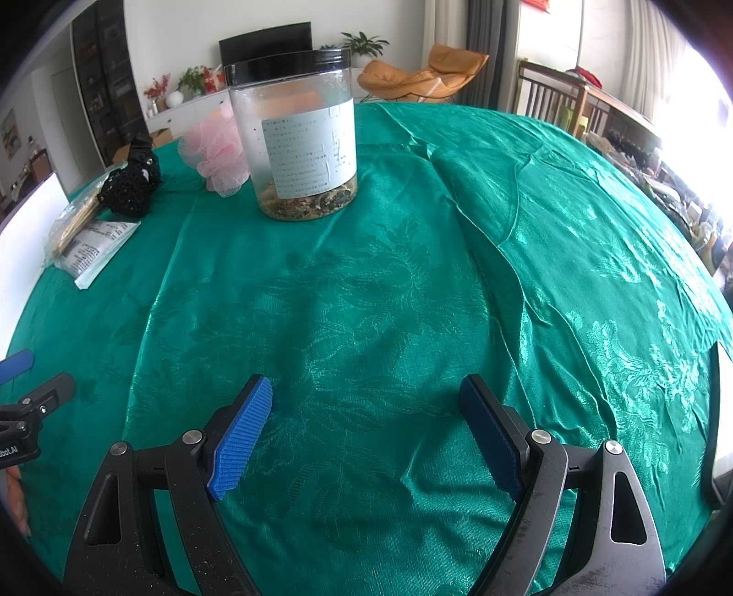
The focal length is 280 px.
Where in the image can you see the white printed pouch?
[98,247]

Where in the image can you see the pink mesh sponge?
(217, 151)

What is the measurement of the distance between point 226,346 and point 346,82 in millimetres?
173

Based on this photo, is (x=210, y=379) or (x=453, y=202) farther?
(x=453, y=202)

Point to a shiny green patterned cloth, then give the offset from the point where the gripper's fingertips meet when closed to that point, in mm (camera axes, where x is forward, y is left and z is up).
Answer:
(412,298), offset (20, -25, 39)

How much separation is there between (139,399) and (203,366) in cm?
4.7

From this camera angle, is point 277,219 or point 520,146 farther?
point 520,146

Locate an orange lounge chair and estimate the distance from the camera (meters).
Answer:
(426,73), 1.247 meters

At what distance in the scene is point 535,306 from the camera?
0.467 ft

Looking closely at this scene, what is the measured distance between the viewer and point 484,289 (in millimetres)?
151

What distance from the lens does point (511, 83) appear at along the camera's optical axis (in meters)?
1.513

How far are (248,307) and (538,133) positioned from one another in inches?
21.75

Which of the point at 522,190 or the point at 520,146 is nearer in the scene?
the point at 522,190

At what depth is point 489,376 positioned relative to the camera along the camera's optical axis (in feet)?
0.391

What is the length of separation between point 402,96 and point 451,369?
1.846 m

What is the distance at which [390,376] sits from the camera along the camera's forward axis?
0.403ft

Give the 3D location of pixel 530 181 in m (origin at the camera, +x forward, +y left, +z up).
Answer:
(0.241, -0.176, 0.128)

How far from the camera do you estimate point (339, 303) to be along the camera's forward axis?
0.149 metres

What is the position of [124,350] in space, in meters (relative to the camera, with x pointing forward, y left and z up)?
(0.130, 0.151, -0.030)

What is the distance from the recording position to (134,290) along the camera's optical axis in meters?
0.161

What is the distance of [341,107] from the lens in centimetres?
14.7
